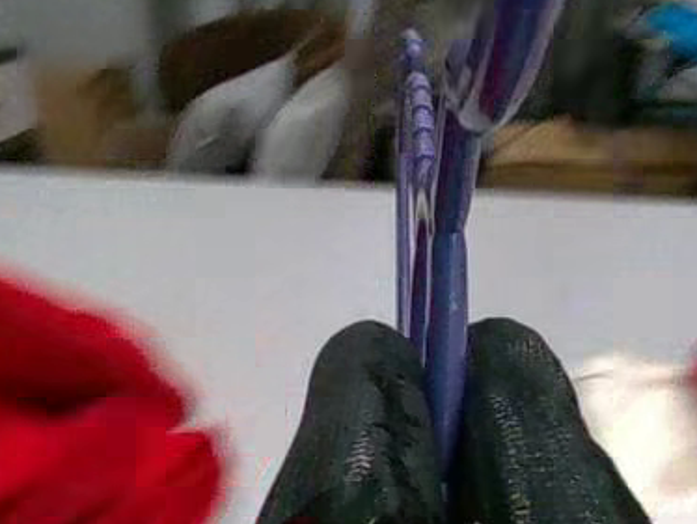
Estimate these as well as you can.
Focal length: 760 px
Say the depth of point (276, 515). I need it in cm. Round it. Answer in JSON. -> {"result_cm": 6}
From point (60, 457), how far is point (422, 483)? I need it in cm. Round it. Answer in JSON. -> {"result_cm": 24}
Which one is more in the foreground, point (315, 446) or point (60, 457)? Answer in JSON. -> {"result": "point (315, 446)"}
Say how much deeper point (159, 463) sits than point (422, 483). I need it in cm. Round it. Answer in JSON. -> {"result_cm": 23}
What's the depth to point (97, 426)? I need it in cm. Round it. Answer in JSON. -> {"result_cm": 29}
